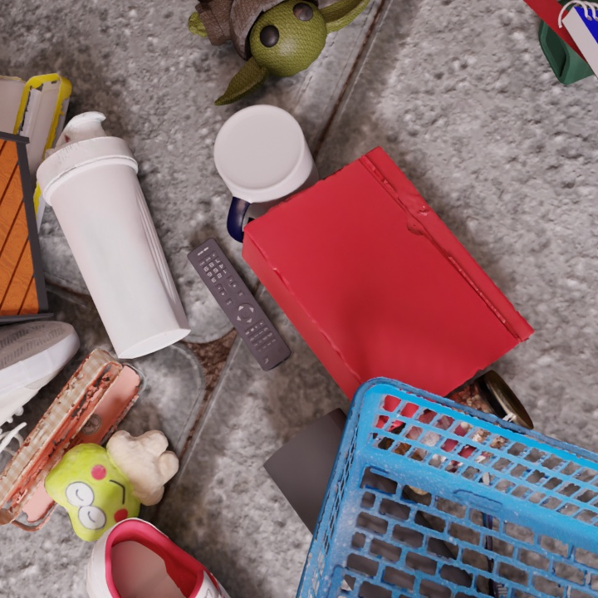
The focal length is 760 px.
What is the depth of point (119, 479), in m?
0.666
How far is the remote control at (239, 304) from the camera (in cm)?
71.3
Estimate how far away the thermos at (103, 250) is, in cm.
71.6
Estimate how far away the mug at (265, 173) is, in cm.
68.5
